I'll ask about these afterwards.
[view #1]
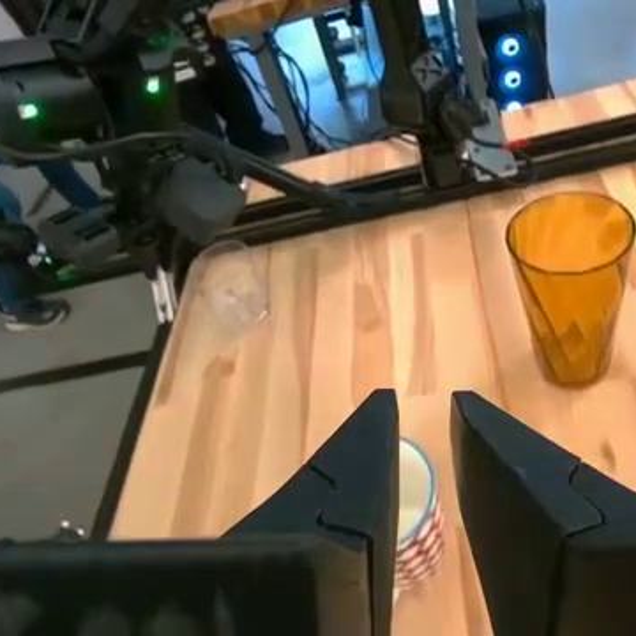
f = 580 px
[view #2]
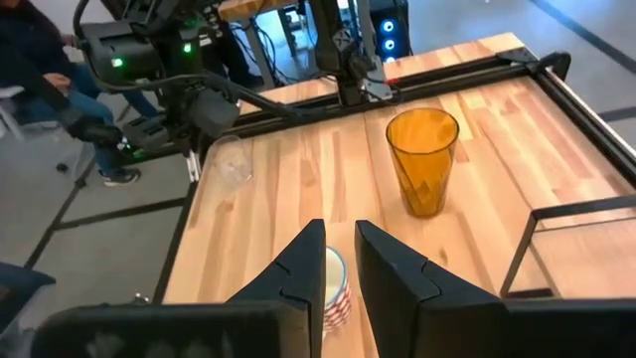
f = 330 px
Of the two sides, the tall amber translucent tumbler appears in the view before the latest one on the right.
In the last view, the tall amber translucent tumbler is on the right.
